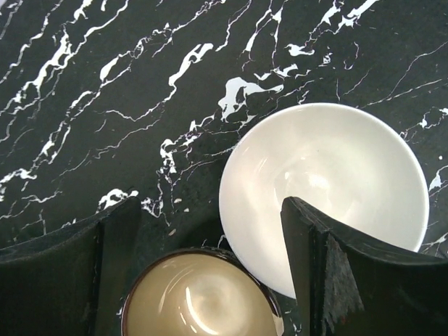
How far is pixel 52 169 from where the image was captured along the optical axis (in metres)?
0.286

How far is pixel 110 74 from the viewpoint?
0.904 ft

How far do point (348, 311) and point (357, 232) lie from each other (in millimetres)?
28

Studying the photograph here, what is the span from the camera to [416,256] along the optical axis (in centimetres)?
6.9

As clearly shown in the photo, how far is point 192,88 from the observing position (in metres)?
0.255

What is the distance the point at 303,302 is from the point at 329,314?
0.029 m

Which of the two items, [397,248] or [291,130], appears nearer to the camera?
[397,248]

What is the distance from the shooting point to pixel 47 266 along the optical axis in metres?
0.068

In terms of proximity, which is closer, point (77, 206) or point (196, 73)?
point (196, 73)

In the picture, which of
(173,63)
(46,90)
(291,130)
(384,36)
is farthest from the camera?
(46,90)

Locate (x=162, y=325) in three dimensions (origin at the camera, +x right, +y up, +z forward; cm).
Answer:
(-4.8, -12.2, 21.9)

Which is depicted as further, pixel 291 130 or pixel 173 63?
pixel 173 63

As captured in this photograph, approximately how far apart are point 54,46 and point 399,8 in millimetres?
319

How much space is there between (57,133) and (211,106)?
162mm

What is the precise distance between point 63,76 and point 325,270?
0.304m

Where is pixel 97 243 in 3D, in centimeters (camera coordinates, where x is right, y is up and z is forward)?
(-4.3, -2.6, 9.6)

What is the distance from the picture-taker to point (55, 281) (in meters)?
0.071

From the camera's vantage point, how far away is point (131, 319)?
7.77 inches

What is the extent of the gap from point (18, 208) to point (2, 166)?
0.162 ft

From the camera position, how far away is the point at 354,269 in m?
0.071

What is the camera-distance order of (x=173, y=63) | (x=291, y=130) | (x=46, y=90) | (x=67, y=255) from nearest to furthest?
(x=67, y=255), (x=291, y=130), (x=173, y=63), (x=46, y=90)

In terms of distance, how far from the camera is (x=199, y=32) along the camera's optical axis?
10.09 inches

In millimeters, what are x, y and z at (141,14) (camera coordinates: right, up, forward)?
(-79, 146, 271)
